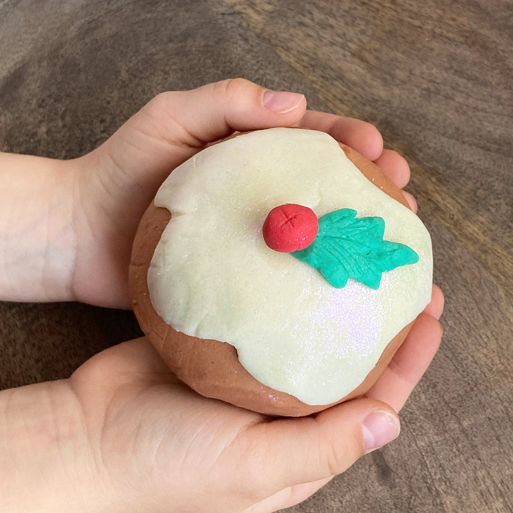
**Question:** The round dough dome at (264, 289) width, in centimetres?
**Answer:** 9.0

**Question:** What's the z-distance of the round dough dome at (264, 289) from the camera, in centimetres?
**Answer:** 25.0

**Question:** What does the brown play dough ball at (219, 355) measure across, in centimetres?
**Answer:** 8.5

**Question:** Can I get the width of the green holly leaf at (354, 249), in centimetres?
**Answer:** 2.3

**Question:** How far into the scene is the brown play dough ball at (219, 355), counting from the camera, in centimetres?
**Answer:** 25.6

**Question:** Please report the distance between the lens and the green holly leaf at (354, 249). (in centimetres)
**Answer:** 24.9

